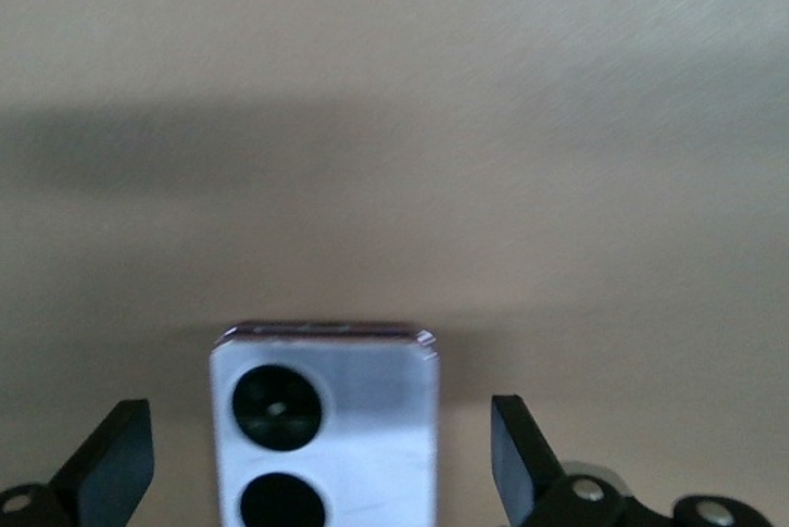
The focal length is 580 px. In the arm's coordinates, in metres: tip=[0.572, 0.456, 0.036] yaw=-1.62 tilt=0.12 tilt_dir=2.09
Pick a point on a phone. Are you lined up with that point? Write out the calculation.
Phone: at (324, 441)
Going straight down, the gripper lands at: (333, 369)
Error right in the picture: about -0.003 m
Error up in the picture: about -0.026 m
Picture right, in the arm's axes = (cos(yaw), sin(yaw)) = (cos(-1.62), sin(-1.62)) = (-0.049, -0.999)
Picture up, in the arm's axes = (-sin(yaw), cos(yaw)) = (0.999, -0.049)
Move = error right * picture right + error up * picture up = -0.003 * (-0.049, -0.999) + (-0.026) * (0.999, -0.049) = (-0.026, 0.004) m
Target = tip + move = (0.572, 0.456) + (-0.026, 0.004) = (0.546, 0.460) m
Length of the move = sqrt((-0.026)^2 + 0.004^2) = 0.026 m
Lined up (within 0.02 m)? 0.026 >= 0.02, so no
